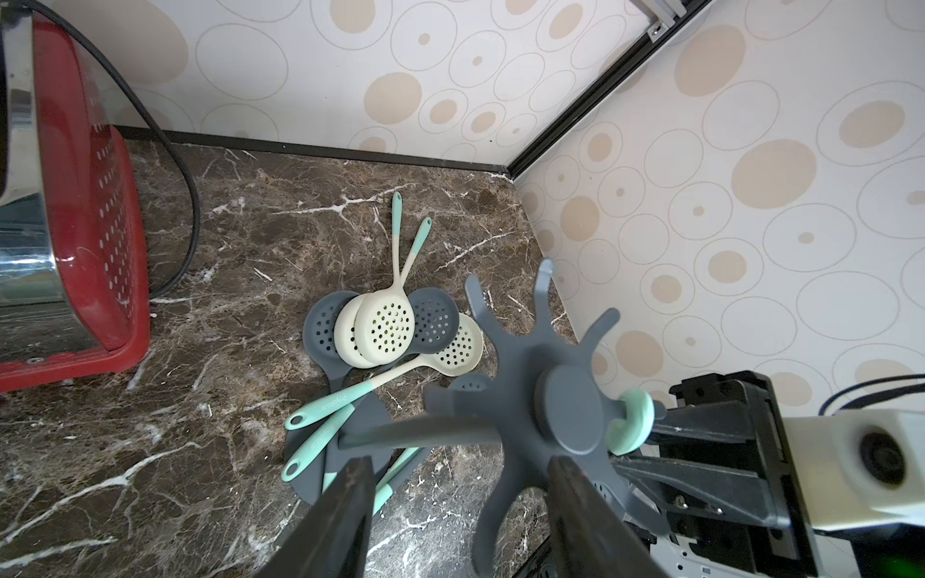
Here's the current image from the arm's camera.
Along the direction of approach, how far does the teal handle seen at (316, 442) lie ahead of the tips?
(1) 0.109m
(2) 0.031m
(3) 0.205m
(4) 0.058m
(3) 0.205m
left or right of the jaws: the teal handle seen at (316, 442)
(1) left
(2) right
(1) left
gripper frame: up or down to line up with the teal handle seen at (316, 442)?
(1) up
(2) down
(2) down
